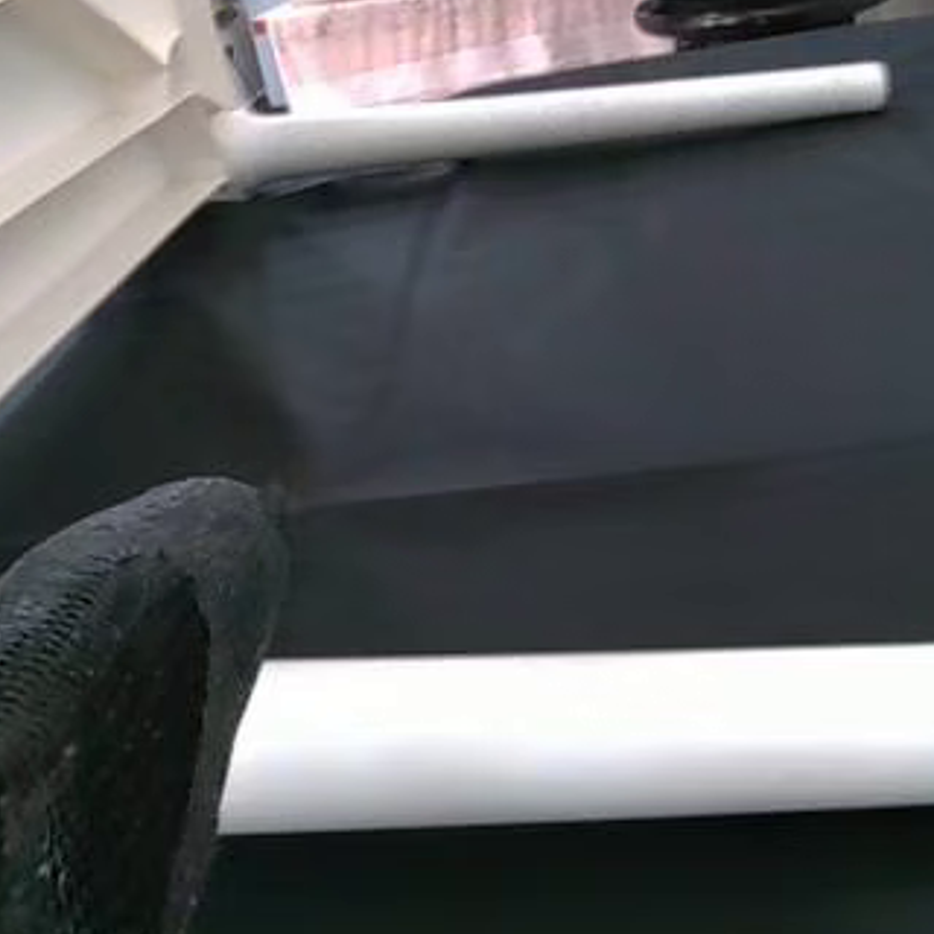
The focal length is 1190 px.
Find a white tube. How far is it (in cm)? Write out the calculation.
Location: (500, 126)
Edge pixels: (227, 153), (885, 102)
Size in pixels = sqrt((885 - 227)^2 + (153 - 102)^2) = 660 px
Real size ≈ 36.7 cm
Distance = focal length * real size / size in pixels = 1190 * 36.7 / 660 = 66.2 cm
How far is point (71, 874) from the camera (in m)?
0.065
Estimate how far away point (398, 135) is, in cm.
67.0
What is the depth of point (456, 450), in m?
0.379
